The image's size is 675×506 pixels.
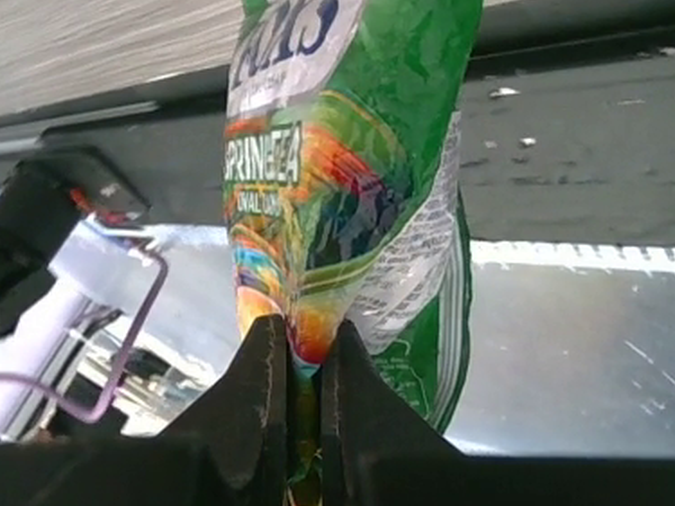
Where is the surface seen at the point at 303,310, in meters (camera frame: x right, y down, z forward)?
(-0.005, 0.009, 0.108)

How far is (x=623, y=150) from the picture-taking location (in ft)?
0.902

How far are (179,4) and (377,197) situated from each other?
0.249m

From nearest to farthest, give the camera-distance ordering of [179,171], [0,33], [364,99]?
[364,99] < [0,33] < [179,171]

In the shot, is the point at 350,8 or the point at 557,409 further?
the point at 557,409

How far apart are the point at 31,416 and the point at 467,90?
73.4cm

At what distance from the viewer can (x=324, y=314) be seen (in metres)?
0.110

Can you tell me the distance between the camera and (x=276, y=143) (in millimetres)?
118

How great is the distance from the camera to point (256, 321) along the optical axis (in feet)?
0.420

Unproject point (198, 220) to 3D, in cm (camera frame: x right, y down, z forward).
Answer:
(-10.6, -2.5, 53.8)

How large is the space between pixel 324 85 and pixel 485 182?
0.777ft

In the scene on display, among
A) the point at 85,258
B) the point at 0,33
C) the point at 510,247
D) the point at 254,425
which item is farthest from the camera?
the point at 85,258

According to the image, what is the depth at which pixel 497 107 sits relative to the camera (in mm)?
286

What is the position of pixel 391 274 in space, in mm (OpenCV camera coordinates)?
(10, 4, 128)

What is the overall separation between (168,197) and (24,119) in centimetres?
13.2

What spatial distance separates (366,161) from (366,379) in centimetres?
3.3

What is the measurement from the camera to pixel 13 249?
0.516 m

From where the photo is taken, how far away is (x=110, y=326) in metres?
0.894

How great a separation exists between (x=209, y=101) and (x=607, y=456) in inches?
14.95

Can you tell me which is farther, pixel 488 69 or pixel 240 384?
pixel 488 69

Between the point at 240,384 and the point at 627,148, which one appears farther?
the point at 627,148

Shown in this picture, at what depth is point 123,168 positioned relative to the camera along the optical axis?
0.513 meters

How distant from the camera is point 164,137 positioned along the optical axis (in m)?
0.441
